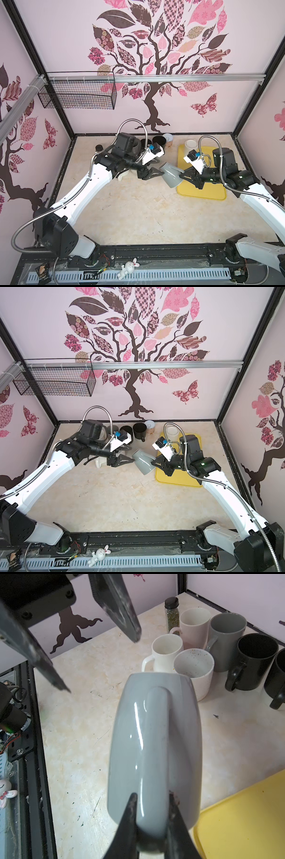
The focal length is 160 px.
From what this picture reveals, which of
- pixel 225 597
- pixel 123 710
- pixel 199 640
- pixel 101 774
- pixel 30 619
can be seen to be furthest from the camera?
pixel 225 597

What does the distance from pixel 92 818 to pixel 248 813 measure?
11.29 inches

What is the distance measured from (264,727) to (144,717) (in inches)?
13.81

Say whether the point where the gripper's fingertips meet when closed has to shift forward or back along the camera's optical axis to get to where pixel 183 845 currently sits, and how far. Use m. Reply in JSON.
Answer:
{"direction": "back", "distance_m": 0.038}

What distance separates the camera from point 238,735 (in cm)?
33.8

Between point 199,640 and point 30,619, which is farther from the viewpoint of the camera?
point 199,640

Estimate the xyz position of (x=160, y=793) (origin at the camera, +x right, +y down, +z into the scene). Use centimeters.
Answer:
(0.8, 3.2, 7.3)

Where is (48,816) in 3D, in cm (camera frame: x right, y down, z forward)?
(-19.1, 19.2, 34.9)

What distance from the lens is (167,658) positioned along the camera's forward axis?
38.2 cm

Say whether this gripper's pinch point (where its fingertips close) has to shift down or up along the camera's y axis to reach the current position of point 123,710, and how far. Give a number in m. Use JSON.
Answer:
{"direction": "up", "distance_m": 0.050}

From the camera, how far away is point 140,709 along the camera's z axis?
0.106 metres

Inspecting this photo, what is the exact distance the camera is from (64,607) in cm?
15.0

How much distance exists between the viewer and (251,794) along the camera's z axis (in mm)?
282

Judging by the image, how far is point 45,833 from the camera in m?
0.342

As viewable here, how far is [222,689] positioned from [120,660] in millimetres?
338

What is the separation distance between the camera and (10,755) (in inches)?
17.05

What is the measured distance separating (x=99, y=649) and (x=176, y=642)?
31.8cm

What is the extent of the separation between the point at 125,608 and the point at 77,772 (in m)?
0.360

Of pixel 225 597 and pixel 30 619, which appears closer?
pixel 30 619

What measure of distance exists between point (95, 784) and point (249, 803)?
11.82 inches

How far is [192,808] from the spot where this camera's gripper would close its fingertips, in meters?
0.034

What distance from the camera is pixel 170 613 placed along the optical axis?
1.551 ft

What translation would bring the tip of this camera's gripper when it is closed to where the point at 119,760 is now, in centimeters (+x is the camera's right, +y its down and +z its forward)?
(-2.0, -1.8, 1.5)

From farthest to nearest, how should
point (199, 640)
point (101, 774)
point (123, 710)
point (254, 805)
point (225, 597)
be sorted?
point (225, 597), point (199, 640), point (101, 774), point (254, 805), point (123, 710)

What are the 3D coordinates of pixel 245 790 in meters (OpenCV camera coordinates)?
(0.189, 0.126, 0.286)

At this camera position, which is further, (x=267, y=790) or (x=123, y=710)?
(x=267, y=790)

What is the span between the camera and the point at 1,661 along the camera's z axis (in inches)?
25.18
